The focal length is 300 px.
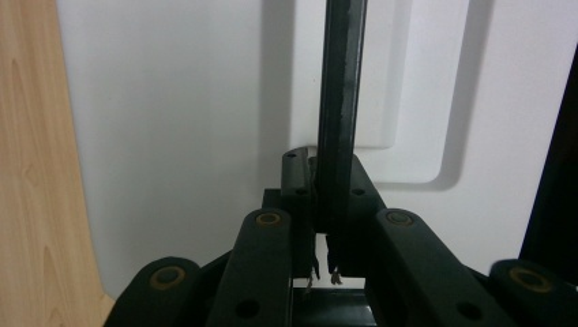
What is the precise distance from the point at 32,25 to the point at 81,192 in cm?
14.9

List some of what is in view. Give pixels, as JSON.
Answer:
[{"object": "bar", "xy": [338, 116]}, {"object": "white lid", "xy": [177, 135]}]

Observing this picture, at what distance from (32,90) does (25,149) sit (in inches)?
2.19

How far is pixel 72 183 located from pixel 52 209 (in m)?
0.037

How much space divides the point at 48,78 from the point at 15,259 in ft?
0.623

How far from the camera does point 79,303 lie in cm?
31.1

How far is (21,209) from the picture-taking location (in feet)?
0.941

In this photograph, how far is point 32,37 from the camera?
0.250 m

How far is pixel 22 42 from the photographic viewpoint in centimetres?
25.1

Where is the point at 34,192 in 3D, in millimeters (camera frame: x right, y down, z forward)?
(-245, 28, 283)

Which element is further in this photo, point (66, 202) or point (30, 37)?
point (66, 202)

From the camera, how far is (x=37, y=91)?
0.260 metres

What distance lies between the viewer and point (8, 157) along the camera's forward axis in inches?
10.80

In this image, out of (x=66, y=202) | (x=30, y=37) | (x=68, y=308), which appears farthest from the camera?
(x=68, y=308)

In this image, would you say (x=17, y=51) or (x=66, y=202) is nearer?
(x=17, y=51)

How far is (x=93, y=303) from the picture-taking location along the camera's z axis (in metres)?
0.310

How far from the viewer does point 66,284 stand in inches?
12.03

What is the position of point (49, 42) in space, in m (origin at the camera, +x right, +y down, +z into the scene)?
(-0.204, -0.103, 0.250)
